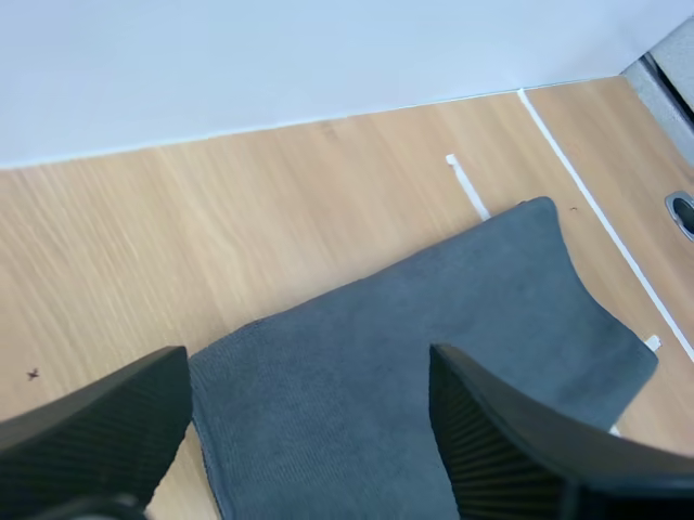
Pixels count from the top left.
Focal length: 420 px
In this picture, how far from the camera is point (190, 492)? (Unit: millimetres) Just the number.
228
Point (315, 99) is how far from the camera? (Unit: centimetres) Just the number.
33.0
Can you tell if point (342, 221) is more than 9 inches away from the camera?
yes
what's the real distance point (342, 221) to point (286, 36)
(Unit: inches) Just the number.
5.4
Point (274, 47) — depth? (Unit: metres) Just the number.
0.257
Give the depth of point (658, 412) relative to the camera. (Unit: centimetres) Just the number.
38.1
